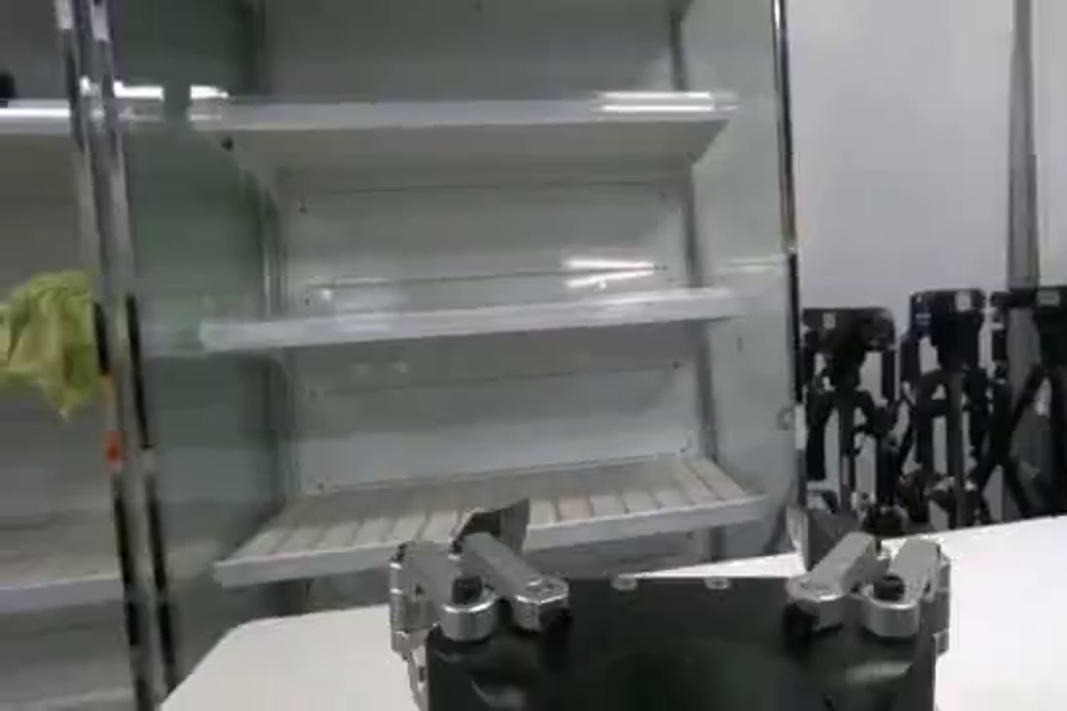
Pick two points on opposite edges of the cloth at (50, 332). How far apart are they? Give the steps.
Actual size ~ 19.2 cm
Endpoints: (50, 275), (50, 402)
Apparent size = 402 - 275 = 127 px
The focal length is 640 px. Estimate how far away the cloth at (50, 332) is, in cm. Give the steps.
Distance from the camera = focal length * actual size / apparent size = 640 * 19.2 / 127 = 96.8 cm
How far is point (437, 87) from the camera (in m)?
1.390
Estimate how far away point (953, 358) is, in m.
1.378
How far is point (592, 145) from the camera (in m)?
1.231
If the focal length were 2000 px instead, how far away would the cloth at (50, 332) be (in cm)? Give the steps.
Distance from the camera = focal length * actual size / apparent size = 2000 * 19.2 / 127 = 302.4 cm
